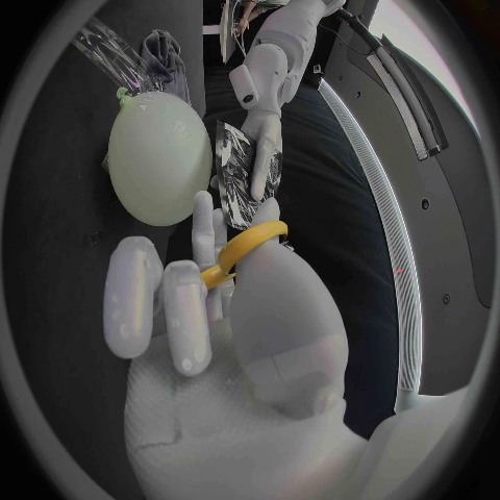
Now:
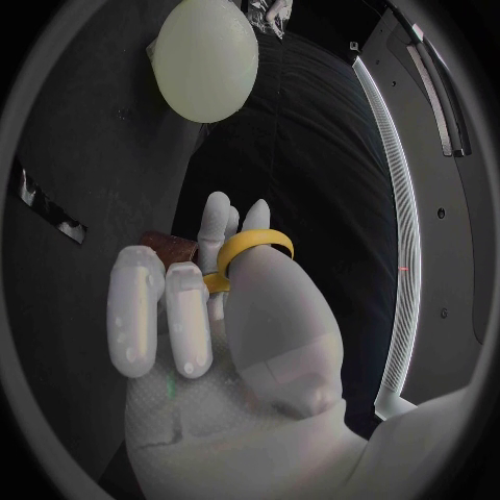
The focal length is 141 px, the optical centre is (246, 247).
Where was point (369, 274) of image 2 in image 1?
[364, 291]
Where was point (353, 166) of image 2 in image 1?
[331, 190]
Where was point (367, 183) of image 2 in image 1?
[347, 203]
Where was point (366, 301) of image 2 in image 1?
[366, 318]
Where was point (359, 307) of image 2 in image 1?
[360, 327]
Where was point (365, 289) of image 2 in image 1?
[362, 307]
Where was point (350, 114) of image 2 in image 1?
[321, 138]
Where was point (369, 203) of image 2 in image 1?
[352, 222]
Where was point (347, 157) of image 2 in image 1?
[324, 184]
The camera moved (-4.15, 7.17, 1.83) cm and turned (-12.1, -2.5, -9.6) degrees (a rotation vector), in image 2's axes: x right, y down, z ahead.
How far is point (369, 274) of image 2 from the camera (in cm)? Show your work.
In image 1: (364, 291)
Lens distortion: too large to triangulate
Depth by eye ≈ 77.1 cm
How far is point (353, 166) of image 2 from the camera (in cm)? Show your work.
In image 1: (331, 190)
Lens distortion: too large to triangulate
Depth by eye ≈ 83.7 cm
